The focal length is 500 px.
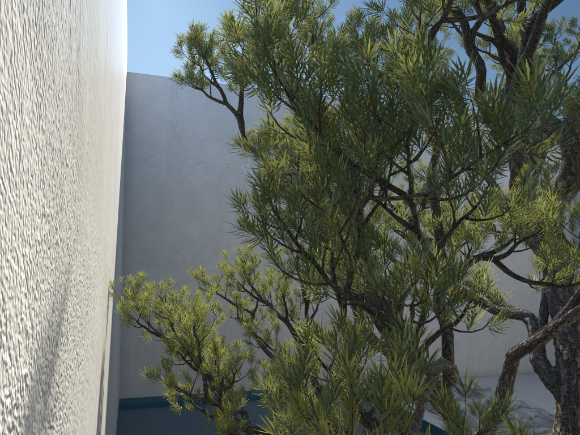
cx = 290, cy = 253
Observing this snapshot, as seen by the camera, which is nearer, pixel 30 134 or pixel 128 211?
pixel 30 134

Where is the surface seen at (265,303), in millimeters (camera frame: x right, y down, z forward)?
(-90, 180, 1820)

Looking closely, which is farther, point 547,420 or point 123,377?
point 123,377

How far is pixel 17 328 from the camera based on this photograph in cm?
32

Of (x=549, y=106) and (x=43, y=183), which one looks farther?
(x=549, y=106)

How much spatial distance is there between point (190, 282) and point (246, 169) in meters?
1.14

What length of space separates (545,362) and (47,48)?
2034 mm

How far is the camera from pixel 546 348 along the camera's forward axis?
5522 mm

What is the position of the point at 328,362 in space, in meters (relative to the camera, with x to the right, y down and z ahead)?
(0.36, 1.02, 4.74)

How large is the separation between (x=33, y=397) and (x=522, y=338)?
19.0ft

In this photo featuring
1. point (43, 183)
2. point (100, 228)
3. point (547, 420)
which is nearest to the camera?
point (43, 183)

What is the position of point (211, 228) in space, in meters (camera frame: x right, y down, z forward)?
(-0.69, -0.22, 4.44)

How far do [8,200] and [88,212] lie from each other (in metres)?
0.55

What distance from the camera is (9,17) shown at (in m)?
0.28

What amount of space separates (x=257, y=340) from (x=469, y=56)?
1.21 meters

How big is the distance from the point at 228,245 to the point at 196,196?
1.68 feet

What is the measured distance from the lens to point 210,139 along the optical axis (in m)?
4.46

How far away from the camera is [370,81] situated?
0.54 metres

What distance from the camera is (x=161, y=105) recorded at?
4.33 metres

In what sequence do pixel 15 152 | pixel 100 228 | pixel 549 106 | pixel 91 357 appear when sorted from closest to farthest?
pixel 15 152 < pixel 549 106 < pixel 91 357 < pixel 100 228

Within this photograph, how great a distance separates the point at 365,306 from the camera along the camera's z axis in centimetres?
68

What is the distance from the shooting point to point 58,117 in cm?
47

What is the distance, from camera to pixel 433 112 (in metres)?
0.55
